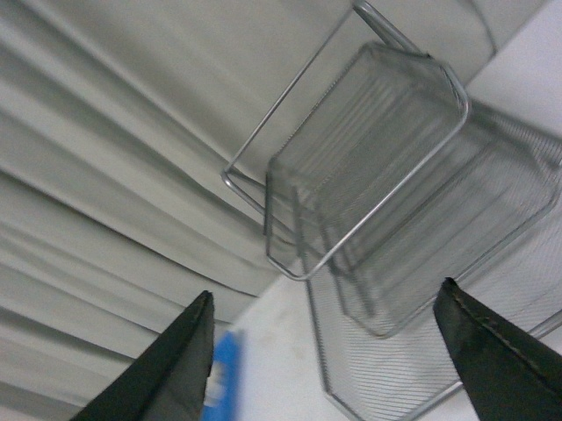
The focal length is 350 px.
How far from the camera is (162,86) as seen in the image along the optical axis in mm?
552

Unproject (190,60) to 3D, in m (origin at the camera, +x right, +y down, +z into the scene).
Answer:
(-0.140, -0.240, 0.538)

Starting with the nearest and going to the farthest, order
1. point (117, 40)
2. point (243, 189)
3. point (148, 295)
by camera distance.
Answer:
point (117, 40), point (243, 189), point (148, 295)

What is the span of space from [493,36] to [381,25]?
8.35 inches

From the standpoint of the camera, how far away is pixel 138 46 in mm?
518

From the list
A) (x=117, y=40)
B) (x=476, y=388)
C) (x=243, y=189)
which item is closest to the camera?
(x=476, y=388)

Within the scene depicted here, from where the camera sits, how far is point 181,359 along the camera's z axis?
73mm

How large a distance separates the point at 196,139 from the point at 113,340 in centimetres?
56.2

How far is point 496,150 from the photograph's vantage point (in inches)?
17.36

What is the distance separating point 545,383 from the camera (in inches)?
2.46

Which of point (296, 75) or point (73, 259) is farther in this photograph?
point (73, 259)

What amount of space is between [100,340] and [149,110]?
1.935 ft

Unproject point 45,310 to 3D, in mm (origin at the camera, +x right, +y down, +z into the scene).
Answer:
(-522, 211, 765)

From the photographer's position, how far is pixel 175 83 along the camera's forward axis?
0.551 meters

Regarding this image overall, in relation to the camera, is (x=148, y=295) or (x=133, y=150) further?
(x=148, y=295)

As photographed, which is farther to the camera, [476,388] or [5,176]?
[5,176]

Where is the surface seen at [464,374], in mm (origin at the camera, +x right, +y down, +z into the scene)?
(46, 40, 87)

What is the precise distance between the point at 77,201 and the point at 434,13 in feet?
2.231

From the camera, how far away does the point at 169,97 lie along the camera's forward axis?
559 mm

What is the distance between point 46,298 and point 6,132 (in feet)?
1.241

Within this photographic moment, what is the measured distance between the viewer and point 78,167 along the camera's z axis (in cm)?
59.8

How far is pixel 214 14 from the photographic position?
1.672ft

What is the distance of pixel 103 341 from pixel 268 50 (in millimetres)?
757
